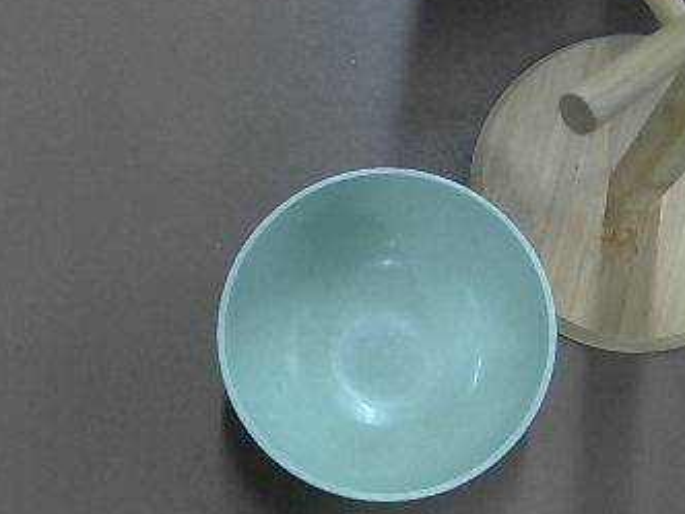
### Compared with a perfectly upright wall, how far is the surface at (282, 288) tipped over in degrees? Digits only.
35

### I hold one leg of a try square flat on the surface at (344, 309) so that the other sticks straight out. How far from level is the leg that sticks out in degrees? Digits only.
69

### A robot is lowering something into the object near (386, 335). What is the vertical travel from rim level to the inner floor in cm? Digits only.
4.6

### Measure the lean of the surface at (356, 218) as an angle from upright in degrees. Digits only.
35

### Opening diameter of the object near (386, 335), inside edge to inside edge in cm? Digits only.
12.5

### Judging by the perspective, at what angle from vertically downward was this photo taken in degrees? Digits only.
14

